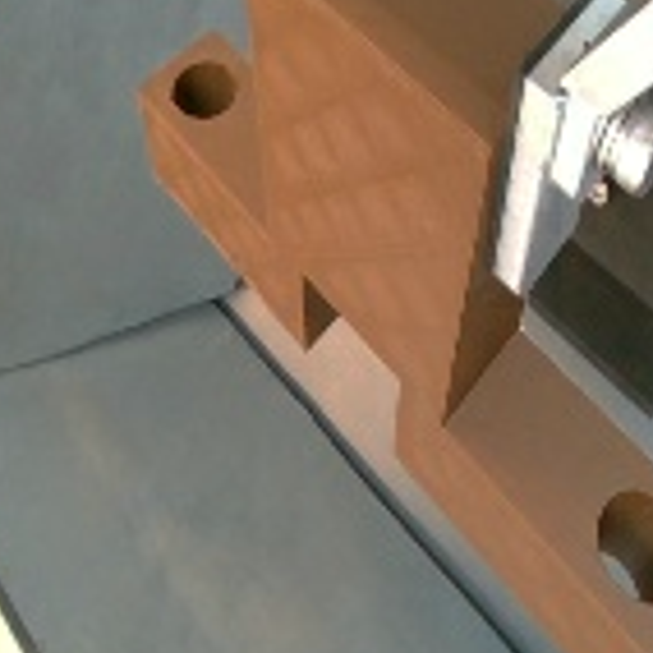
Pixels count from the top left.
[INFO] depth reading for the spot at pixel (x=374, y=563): 46 cm
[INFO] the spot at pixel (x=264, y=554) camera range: 47 cm
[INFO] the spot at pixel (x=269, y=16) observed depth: 13 cm
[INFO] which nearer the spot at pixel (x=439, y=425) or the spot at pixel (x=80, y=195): The spot at pixel (x=439, y=425)
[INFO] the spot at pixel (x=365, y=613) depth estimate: 45 cm
